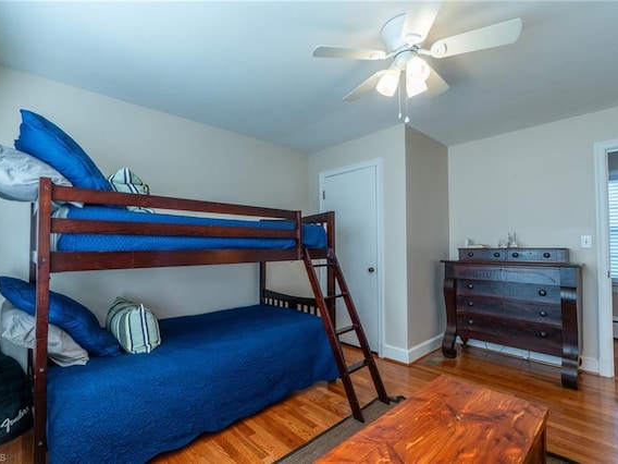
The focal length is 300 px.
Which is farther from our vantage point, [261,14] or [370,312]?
[370,312]

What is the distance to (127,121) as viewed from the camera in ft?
8.20

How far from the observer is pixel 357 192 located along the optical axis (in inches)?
134

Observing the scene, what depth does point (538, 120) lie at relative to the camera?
2883mm

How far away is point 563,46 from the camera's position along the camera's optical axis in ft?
5.91

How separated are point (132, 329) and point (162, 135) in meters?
1.70

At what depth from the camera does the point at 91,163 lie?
5.35ft

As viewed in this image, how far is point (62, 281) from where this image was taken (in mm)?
2135

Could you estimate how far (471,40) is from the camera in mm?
1392

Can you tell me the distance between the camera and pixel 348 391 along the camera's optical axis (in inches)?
79.8

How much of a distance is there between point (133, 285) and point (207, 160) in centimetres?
133

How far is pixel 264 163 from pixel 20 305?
245 cm

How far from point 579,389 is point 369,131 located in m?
2.87

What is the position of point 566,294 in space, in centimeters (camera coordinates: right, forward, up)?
(213, 249, -52)

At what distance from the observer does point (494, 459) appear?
108 cm

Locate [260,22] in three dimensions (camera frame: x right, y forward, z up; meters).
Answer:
(-0.26, 1.61, 1.12)

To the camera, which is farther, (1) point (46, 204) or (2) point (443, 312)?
(2) point (443, 312)

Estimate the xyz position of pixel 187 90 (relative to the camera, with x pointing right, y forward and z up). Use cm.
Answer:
(-94, 232, 109)

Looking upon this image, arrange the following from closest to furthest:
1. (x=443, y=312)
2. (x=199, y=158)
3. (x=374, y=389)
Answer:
(x=374, y=389) < (x=199, y=158) < (x=443, y=312)

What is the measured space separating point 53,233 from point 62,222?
0.25 ft

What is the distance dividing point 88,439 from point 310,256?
1621 millimetres

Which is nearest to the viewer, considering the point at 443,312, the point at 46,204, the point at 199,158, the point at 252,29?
the point at 46,204

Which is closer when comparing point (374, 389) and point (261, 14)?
point (261, 14)
